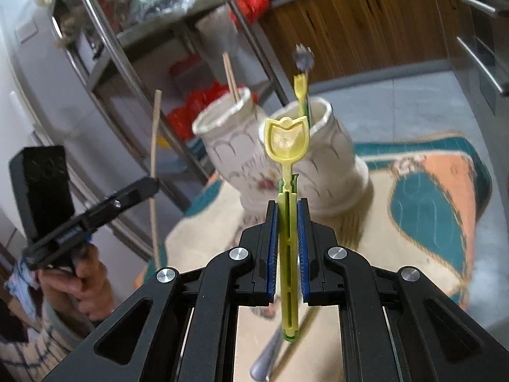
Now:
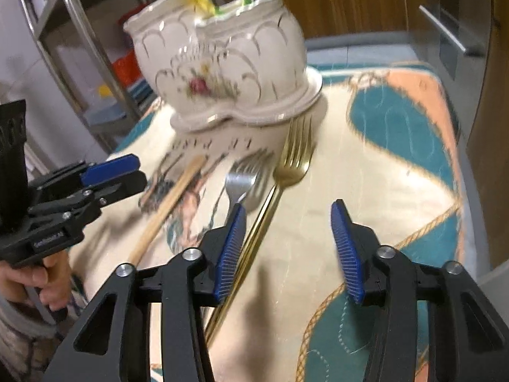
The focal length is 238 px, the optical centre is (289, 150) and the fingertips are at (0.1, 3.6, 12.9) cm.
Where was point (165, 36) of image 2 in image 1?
[234, 146]
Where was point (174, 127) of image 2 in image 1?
[244, 206]
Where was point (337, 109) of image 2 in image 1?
[381, 197]
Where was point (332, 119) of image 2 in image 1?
[377, 207]
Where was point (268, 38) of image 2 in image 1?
[323, 158]
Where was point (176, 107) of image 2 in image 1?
[247, 194]
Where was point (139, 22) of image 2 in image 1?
[211, 134]
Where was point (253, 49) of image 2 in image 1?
[312, 168]
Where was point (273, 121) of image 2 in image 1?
[329, 215]
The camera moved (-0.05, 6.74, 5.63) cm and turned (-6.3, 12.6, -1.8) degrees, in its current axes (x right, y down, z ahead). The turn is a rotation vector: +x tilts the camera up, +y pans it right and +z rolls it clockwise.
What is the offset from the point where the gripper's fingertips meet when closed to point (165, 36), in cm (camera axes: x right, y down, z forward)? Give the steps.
Same point in image 1: (234, 146)
Lens distortion: too large to triangulate
Depth by eye ≈ 17.0 cm
Right of the camera ≈ -10.8 cm
Down from the camera ≈ -10.0 cm
Offset = (right, down, depth) - fingertips = (-10.8, -10.0, 17.0) - (0.1, 3.6, 12.9) = (-10.9, -13.6, 4.1) cm
Between the fingers? no
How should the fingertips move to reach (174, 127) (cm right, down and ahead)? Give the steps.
Same point in image 1: (244, 206)
Lens distortion: too large to triangulate
Depth by eye ≈ 24.8 cm
Right of the camera ≈ -13.1 cm
Down from the camera ≈ -2.6 cm
Offset = (right, down, depth) - fingertips = (-13.1, -2.6, 24.8) - (0.1, 3.6, 12.9) = (-13.2, -6.2, 11.9) cm
Between the fingers? no
